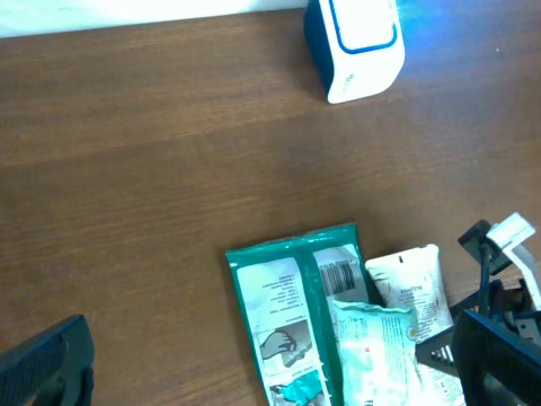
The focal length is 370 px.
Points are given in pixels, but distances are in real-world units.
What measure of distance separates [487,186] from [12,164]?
0.54 meters

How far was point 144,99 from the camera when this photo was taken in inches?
15.95

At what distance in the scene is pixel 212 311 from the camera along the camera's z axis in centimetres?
35.8

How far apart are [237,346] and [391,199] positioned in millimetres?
236

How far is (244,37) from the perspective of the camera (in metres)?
0.45

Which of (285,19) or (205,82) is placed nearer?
(205,82)

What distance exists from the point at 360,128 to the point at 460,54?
20.3 cm

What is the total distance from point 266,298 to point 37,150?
0.899 ft

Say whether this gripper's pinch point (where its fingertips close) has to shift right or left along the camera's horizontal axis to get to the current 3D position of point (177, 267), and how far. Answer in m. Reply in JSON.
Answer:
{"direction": "left", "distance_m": 0.092}

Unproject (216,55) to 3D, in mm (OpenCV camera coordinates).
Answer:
(-63, -175, 435)

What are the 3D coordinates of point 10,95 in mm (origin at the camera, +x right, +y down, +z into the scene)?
(-270, -112, 381)

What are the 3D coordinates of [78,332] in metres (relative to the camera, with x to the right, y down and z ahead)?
(-0.047, 0.032, 0.090)

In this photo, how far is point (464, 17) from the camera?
523 mm

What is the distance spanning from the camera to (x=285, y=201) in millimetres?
402

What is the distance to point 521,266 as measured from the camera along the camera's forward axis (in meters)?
0.29

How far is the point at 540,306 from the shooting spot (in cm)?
27.9

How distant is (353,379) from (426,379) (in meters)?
0.07

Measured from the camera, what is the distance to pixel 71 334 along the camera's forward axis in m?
0.09

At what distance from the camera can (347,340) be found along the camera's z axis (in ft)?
1.12

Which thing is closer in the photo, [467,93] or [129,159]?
[129,159]

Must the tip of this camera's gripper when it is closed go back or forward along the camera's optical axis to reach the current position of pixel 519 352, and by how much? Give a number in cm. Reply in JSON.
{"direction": "back", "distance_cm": 2.6}

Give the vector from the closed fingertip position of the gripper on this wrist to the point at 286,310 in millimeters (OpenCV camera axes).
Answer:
(15, 69, 255)

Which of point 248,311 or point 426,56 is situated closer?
point 248,311

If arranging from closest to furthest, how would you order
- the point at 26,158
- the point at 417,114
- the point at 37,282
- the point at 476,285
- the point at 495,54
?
the point at 37,282
the point at 26,158
the point at 476,285
the point at 417,114
the point at 495,54

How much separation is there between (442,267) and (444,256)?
14 millimetres

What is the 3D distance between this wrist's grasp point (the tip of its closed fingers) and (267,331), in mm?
261

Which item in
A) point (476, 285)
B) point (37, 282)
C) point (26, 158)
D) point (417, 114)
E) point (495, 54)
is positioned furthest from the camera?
point (495, 54)
